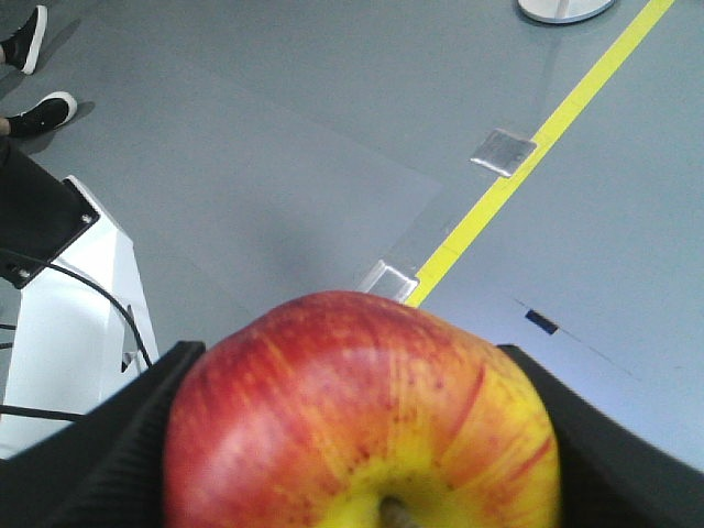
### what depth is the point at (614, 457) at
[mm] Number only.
79

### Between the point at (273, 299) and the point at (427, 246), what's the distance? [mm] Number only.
397

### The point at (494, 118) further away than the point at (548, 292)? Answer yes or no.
Yes

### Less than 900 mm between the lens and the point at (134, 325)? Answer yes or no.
Yes

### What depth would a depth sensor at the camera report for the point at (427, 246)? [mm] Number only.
1270

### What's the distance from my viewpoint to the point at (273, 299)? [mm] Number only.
1330

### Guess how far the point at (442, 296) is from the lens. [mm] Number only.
1191

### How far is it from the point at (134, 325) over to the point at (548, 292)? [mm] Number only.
866

